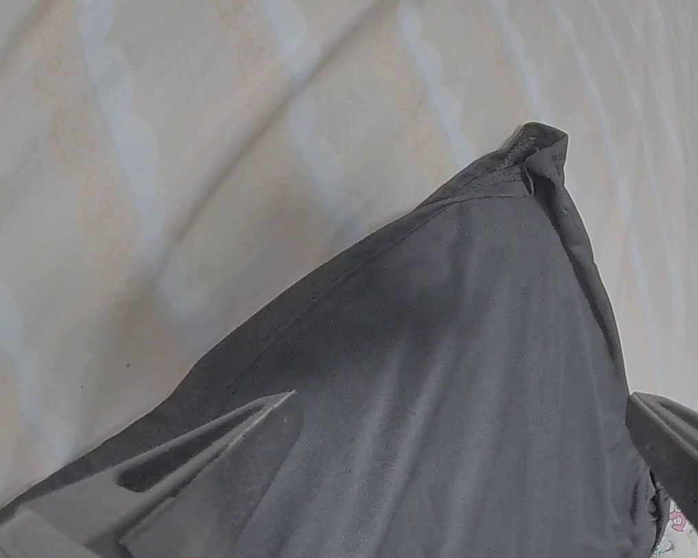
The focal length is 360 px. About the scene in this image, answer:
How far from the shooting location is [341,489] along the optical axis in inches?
6.74

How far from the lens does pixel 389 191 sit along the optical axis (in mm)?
168

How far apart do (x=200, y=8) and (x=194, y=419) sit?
16.4cm

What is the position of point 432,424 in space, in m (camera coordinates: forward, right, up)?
(0.185, 0.041, -0.079)

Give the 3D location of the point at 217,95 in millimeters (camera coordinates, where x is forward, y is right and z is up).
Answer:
(134, -56, 70)

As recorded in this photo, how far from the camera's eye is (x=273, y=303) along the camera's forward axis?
154 millimetres

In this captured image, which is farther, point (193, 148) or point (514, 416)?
point (514, 416)

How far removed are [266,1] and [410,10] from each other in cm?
7.7

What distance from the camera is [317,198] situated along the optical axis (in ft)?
0.513

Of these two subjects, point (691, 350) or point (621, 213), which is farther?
point (691, 350)

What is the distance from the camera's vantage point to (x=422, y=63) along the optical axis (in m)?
0.164

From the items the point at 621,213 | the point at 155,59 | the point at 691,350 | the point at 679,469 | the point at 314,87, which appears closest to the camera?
the point at 679,469

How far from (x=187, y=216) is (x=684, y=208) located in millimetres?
487

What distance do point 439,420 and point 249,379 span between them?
3.99 inches

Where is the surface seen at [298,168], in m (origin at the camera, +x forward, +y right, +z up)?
(0.152, -0.023, 0.046)

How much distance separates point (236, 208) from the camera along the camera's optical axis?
0.145 meters

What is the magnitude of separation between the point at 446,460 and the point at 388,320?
93 mm

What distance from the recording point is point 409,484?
0.606 feet

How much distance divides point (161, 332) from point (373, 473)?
11.8 centimetres

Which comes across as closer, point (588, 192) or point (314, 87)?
point (314, 87)

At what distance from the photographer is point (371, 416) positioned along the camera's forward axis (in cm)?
17.4

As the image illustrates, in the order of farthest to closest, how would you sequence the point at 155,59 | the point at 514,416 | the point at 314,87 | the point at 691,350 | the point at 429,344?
the point at 691,350, the point at 514,416, the point at 429,344, the point at 314,87, the point at 155,59

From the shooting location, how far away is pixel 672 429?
2.20 inches
